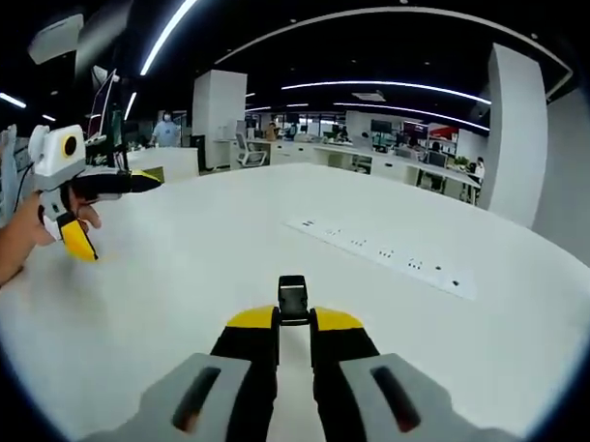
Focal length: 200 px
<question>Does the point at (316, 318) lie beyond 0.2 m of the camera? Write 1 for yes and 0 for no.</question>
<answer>0</answer>
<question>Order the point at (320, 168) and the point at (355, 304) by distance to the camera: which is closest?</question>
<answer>point at (355, 304)</answer>
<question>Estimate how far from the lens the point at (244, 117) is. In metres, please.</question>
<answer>4.355</answer>
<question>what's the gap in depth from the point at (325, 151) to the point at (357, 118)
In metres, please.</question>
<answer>1.756</answer>
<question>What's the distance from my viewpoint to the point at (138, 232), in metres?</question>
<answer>0.252</answer>
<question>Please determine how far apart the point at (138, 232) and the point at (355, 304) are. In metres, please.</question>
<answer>0.317</answer>
